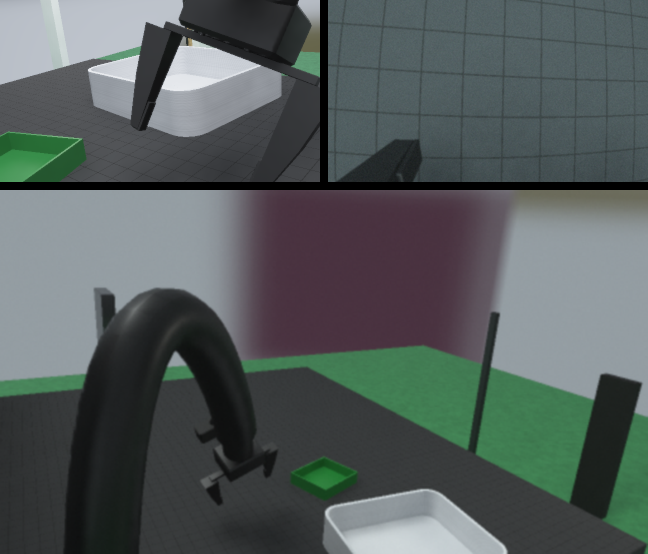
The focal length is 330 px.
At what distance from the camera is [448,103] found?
0.173 meters

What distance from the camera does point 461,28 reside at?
176 mm

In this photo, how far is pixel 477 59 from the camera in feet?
0.581

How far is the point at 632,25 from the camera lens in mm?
202

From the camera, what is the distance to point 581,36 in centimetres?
19.2

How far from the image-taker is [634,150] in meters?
0.198

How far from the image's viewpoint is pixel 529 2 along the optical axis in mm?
185
